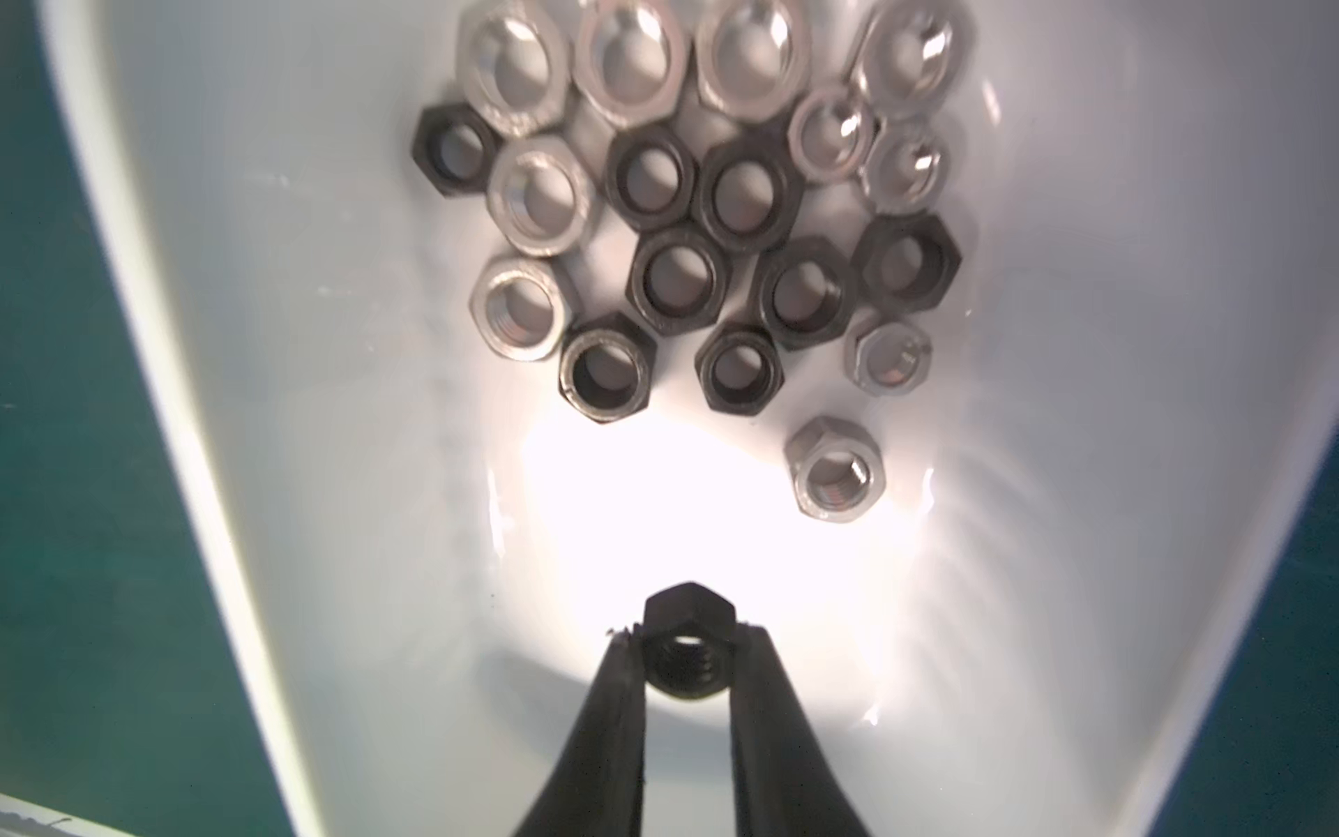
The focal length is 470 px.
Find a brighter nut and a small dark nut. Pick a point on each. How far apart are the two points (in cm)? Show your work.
Brighter nut: at (834, 457), depth: about 13.1 cm
Small dark nut: at (732, 396), depth: about 12.4 cm
Offset in the image plane: about 3.3 cm
Depth offset = 13.1 - 12.4 = 0.7 cm
Straight-line distance = sqrt(offset in the image plane^2 + depth offset^2) = sqrt(3.3^2 + 0.7^2) = 3.4 cm
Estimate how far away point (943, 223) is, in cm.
11.2
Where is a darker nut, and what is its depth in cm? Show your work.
Location: (904, 289)
Edge pixels: (857, 271), (960, 252)
Size in pixels = sqrt((960 - 857)^2 + (271 - 252)^2) = 105 px
Real size: about 2.5 cm
Depth = focal length * real size / size in pixels = 470 * 2.5 / 105 = 11.2 cm
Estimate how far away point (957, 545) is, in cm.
13.5
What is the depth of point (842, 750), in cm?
16.5
